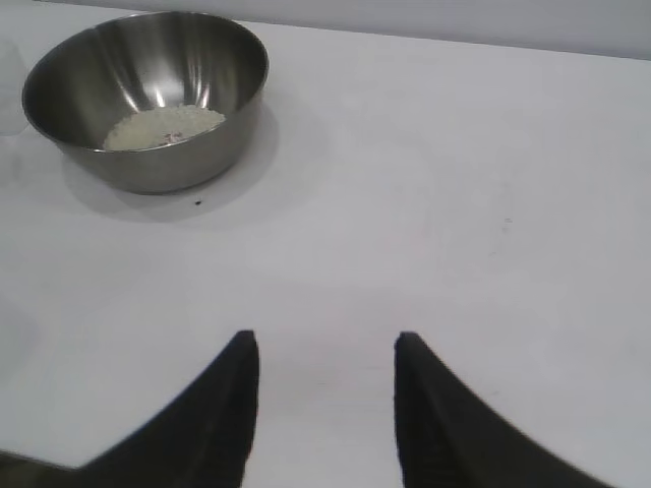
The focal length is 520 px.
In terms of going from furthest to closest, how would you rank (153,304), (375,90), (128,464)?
(375,90), (153,304), (128,464)

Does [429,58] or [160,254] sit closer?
[160,254]

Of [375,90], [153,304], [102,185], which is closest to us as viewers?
[153,304]

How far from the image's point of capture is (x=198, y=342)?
1.155ft

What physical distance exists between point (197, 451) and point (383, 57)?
1.885ft

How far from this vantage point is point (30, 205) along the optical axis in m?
0.436

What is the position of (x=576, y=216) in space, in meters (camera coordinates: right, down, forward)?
(0.201, -0.014, 0.428)

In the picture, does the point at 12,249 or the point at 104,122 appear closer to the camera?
the point at 12,249

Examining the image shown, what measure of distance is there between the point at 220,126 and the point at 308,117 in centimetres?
14.6

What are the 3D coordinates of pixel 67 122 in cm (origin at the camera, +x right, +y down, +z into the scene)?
(-22.4, -9.5, 45.1)

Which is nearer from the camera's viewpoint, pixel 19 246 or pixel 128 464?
pixel 128 464

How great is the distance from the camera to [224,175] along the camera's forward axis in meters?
0.461

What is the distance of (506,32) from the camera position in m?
0.653

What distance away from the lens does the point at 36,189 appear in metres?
0.449

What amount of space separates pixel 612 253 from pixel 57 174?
0.463 meters

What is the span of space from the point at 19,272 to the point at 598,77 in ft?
1.897

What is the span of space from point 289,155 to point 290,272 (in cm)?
13.6

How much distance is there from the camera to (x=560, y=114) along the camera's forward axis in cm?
51.9

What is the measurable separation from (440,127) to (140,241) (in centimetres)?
29.4

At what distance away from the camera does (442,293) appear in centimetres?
37.8

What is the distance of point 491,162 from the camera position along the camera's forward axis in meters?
0.472

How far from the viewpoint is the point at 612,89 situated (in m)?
0.547

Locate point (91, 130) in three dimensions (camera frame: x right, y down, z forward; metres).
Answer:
(-0.213, -0.092, 0.472)
